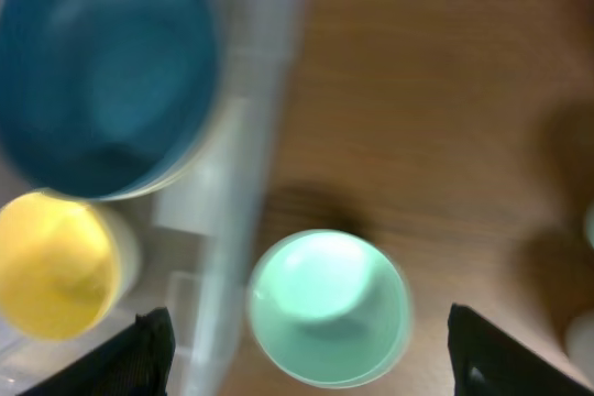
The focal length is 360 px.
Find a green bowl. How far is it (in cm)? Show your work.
Position in the image: (330, 307)
Edges: (250, 309), (410, 309)
Apparent size = 410 − 250 = 160 px
Actual size ≈ 12.6 cm
Distance from the camera = focal length × actual size / apparent size = 360 × 12.6 / 160 = 28.4 cm
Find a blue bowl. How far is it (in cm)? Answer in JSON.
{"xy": [102, 70], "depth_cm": 31.3}
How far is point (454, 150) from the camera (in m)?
0.29
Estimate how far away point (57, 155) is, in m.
0.29
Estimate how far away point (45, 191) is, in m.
0.27
